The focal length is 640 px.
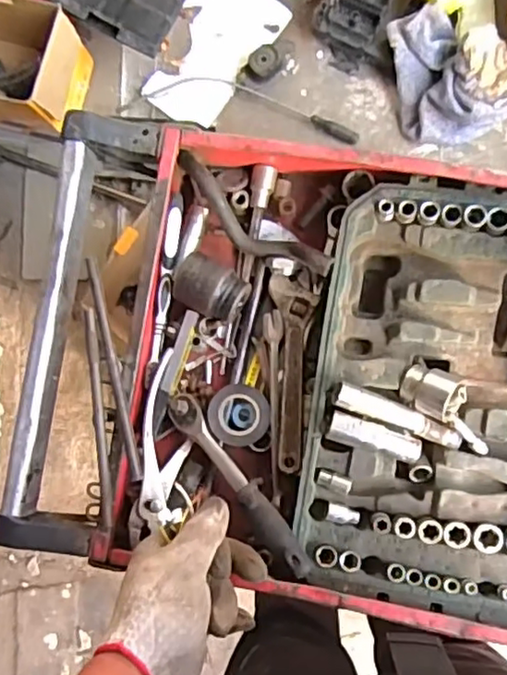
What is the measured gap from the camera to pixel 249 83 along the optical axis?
136.0 centimetres

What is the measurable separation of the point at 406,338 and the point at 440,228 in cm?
10.0

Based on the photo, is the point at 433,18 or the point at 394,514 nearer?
the point at 394,514

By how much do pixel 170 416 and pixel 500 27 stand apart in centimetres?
106.0

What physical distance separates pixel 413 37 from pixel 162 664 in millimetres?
1208

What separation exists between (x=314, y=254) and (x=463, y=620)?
326 mm

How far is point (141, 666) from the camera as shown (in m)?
0.411

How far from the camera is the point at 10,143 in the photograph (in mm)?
1403

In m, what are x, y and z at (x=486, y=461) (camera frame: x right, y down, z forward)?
(0.198, 0.106, 0.544)

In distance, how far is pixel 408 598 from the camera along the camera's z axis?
0.528 metres

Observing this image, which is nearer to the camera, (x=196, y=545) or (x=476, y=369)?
(x=196, y=545)

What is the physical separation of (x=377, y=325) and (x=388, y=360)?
0.035m

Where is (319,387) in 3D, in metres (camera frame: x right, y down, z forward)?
(0.057, 0.045, 0.557)

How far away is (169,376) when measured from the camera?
0.596 metres

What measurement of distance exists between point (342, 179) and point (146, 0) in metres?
0.866

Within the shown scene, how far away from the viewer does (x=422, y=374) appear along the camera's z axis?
0.546m

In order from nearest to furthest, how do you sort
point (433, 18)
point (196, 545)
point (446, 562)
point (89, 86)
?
point (196, 545)
point (446, 562)
point (433, 18)
point (89, 86)

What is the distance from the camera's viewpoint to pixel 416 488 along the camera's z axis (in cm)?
55.5

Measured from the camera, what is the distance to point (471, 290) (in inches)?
22.01

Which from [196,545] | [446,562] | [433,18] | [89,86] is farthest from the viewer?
[89,86]

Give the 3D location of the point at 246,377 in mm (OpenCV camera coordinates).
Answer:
(-7, 39, 603)

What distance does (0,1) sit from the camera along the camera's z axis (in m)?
1.265

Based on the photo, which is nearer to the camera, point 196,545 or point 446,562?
point 196,545
